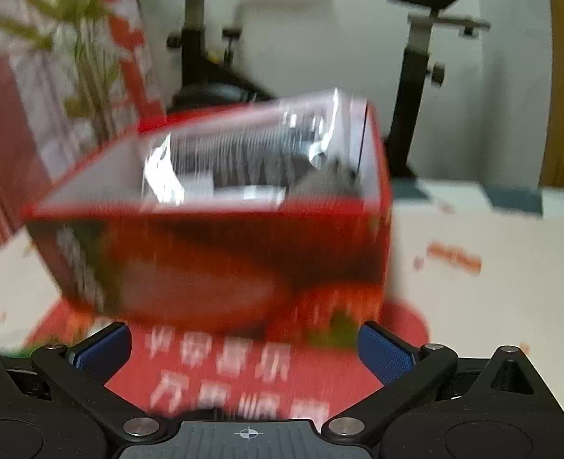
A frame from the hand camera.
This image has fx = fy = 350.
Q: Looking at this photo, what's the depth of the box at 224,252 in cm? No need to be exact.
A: 21 centimeters
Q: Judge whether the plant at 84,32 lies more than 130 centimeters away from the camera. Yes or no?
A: No
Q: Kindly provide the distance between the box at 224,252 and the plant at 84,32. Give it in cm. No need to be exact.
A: 66 centimeters
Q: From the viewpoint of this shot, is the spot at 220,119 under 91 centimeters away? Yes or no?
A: Yes
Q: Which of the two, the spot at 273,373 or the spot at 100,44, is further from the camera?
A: The spot at 100,44
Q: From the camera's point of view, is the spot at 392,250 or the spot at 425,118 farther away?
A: The spot at 425,118
